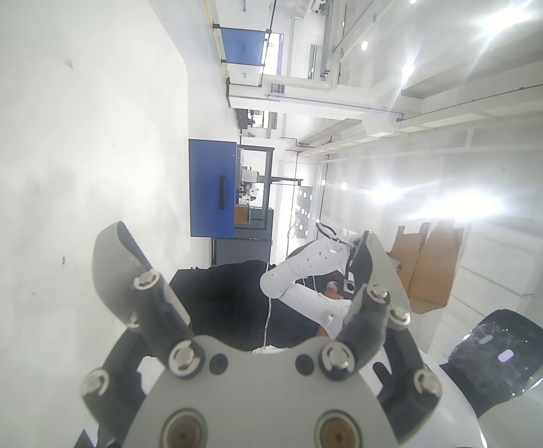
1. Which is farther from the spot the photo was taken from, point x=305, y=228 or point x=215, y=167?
I'd go with point x=305, y=228.
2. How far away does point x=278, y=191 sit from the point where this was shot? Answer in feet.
It's about 23.9 ft away.
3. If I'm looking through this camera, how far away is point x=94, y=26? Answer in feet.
Roughly 0.7 ft from the viewpoint.
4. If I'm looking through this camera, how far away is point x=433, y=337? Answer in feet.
Point x=433, y=337 sits about 14.5 ft away.
